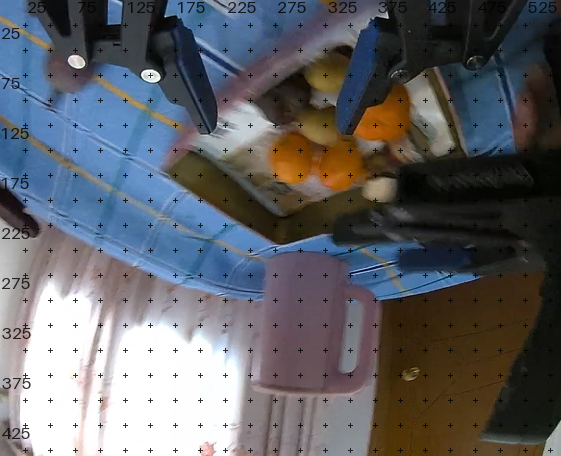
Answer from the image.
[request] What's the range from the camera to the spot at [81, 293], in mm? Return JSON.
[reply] {"result_mm": 1310}
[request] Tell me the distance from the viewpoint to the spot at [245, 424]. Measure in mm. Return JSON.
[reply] {"result_mm": 794}
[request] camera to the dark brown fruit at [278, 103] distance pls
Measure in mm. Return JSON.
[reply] {"result_mm": 148}
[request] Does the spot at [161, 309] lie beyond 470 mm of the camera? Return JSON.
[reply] {"result": true}
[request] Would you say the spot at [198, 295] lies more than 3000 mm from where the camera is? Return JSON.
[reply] {"result": false}
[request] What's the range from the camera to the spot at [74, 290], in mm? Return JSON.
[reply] {"result_mm": 1342}
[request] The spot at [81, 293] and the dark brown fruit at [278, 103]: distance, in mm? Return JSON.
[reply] {"result_mm": 1787}
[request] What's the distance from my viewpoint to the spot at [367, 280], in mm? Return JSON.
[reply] {"result_mm": 441}
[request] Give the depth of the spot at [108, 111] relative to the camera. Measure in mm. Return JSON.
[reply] {"result_mm": 190}
